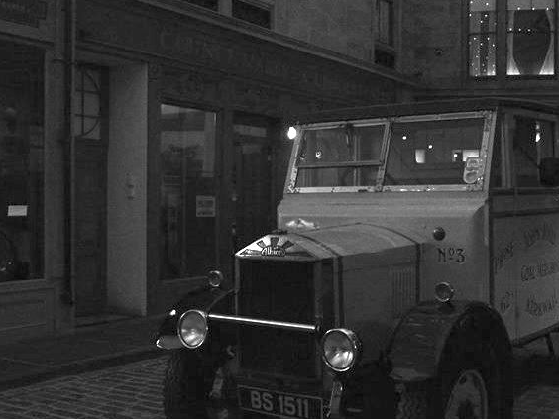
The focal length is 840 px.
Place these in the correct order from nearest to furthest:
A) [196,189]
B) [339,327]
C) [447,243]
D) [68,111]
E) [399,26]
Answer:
1. [339,327]
2. [447,243]
3. [68,111]
4. [196,189]
5. [399,26]

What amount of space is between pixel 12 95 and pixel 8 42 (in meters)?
0.64

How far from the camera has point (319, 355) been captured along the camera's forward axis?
4.75 metres

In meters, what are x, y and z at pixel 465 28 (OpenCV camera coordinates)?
(4.56, -4.45, 20.55)

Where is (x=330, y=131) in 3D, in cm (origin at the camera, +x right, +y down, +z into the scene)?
(38, -59, 631)

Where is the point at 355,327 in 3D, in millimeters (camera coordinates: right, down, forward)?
(436, 677, 4799)

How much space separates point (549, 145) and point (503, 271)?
4.27 feet

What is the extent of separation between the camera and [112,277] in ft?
40.2

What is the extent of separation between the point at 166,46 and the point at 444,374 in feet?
28.8

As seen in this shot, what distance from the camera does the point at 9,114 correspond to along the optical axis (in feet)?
34.3

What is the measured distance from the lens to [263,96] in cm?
1439

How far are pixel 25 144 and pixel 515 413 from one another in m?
6.87

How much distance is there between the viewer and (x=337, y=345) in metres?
4.41

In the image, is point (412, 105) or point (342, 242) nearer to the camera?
point (342, 242)

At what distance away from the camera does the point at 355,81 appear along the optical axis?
17.1 m

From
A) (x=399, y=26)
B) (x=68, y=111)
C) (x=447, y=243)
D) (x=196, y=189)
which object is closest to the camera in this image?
(x=447, y=243)

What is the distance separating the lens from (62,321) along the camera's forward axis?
423 inches

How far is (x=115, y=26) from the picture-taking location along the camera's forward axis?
37.7 ft

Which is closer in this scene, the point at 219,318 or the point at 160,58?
the point at 219,318

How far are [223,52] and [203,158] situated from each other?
1695 millimetres

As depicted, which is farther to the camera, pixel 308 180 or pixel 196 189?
pixel 196 189

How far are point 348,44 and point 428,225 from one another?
457 inches

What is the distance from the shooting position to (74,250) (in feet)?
36.9
